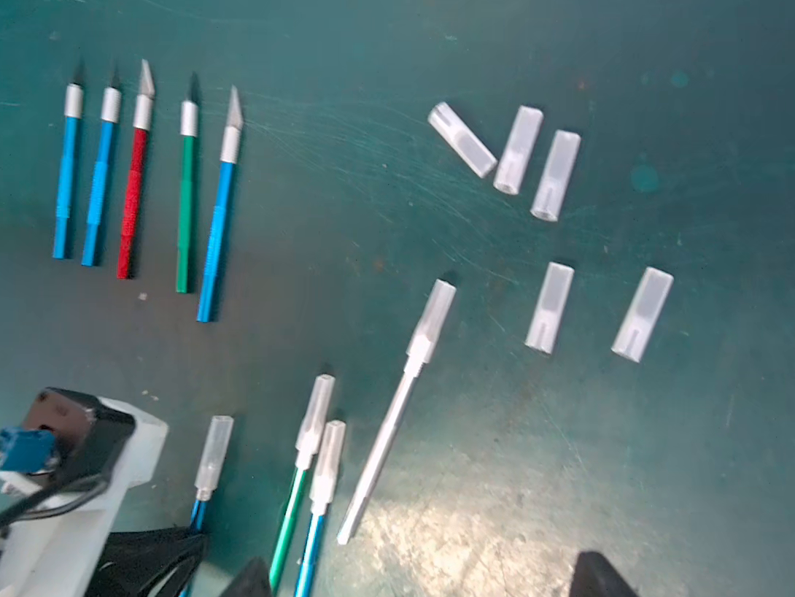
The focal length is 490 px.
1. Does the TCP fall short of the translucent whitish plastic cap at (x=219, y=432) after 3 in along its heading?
Yes
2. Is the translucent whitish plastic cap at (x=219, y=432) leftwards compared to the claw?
Yes
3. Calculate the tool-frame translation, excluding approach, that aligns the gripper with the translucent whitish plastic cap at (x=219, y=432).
4.6 in left, then 4.0 in down
